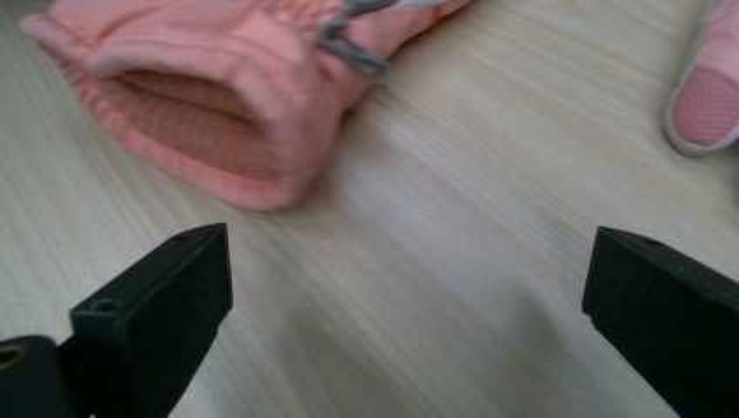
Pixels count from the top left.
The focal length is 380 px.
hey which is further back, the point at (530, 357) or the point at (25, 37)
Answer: the point at (25, 37)
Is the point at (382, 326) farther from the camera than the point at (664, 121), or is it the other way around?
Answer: the point at (664, 121)
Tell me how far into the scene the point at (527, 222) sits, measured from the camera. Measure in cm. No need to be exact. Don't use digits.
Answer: twelve centimetres
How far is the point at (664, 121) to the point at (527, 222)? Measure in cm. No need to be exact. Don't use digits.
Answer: six centimetres
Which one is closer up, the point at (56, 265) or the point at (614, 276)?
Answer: the point at (614, 276)
